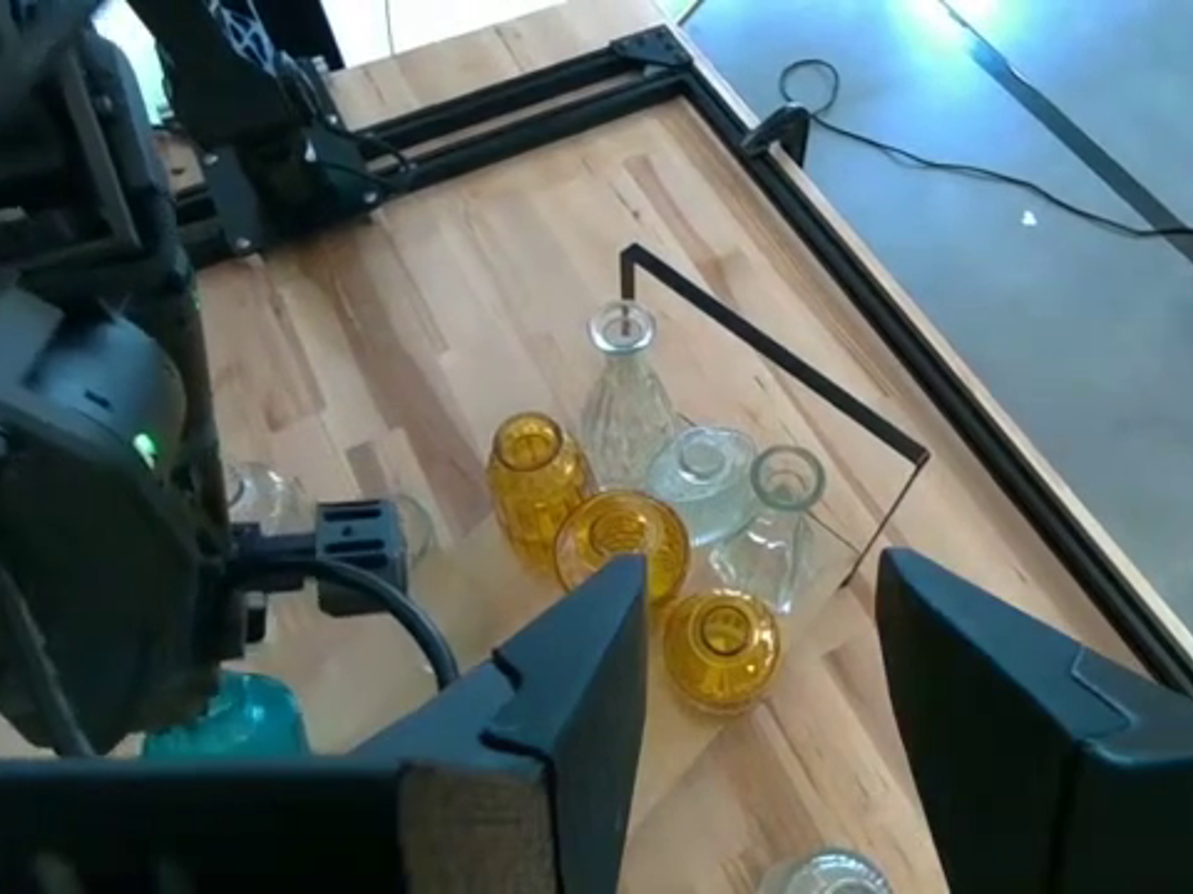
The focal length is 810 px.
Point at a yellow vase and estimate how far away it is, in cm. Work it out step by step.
Location: (719, 632)
Opposite edges: (723, 589), (723, 711)
Size in pixels = 711 − 589 = 122 px
Physical size ≈ 6.0 cm
Depth = focal length × physical size / size in pixels = 810 × 6.0 / 122 = 39.8 cm
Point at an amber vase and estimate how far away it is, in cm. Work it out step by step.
Location: (538, 470)
Opposite edges: (487, 464), (573, 510)
Size in pixels = √((573 − 487)² + (510 − 464)²) = 98 px
Physical size ≈ 5.2 cm
Depth = focal length × physical size / size in pixels = 810 × 5.2 / 98 = 43.0 cm
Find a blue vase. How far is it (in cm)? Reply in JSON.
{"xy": [252, 723], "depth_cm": 35.1}
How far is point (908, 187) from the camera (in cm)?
193.0
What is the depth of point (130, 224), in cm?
21.3
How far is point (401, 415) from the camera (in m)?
0.604
